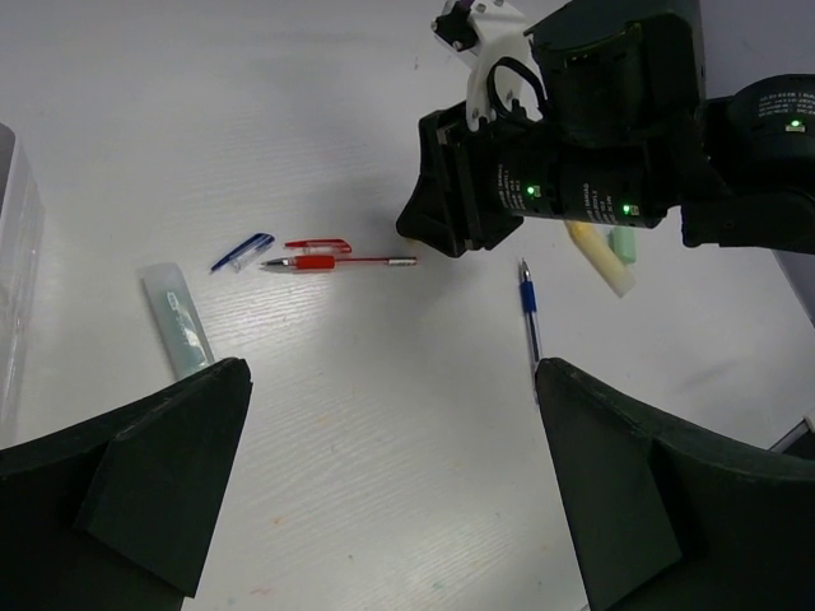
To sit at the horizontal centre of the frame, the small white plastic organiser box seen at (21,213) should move right.
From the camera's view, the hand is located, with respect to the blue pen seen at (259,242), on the right.
